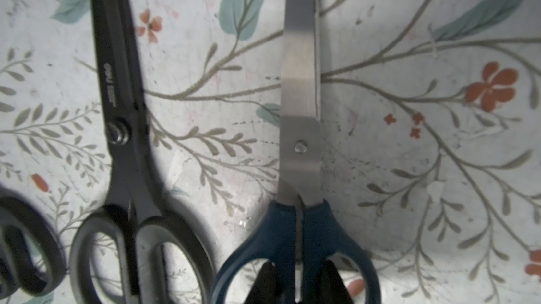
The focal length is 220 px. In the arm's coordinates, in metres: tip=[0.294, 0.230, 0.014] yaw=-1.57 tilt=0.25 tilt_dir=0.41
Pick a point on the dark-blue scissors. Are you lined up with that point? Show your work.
Dark-blue scissors: at (270, 244)
Where the gripper would land: (312, 274)
Gap right in the image ≈ -0.016 m
Gap up in the image ≈ 0.020 m
Image right, in the arm's axes = (cos(yaw), sin(yaw)) = (cos(-1.57), sin(-1.57)) = (0.001, -1.000)
Image up, in the arm's axes = (-sin(yaw), cos(yaw)) = (1.000, 0.001)
Move = gap right × image right + gap up × image up = -0.016 × (0.001, -1.000) + 0.020 × (1.000, 0.001) = (0.020, 0.016) m
Goal = tip + move = (0.294, 0.230) + (0.020, 0.016) = (0.314, 0.246) m
Distance to move = √(0.020² + 0.016²) = 0.026 m
Lined up (within 0.02 m)? 0.026 ≥ 0.02, so no
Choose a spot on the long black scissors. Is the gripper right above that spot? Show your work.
Long black scissors: at (133, 218)
Where the gripper would land: (312, 274)
Gap right in the image ≈ -0.083 m
Gap up in the image ≈ 0.018 m
Image right, in the arm's axes = (cos(yaw), sin(yaw)) = (cos(-1.57), sin(-1.57)) = (0.001, -1.000)
Image up, in the arm's axes = (-sin(yaw), cos(yaw)) = (1.000, 0.001)
Move = gap right × image right + gap up × image up = -0.083 × (0.001, -1.000) + 0.018 × (1.000, 0.001) = (0.018, 0.083) m
Goal = tip + move = (0.294, 0.230) + (0.018, 0.083) = (0.312, 0.313) m
Distance to move = √(0.018² + 0.083²) = 0.085 m
Lined up (within 0.02 m)? 0.085 ≥ 0.02, so no
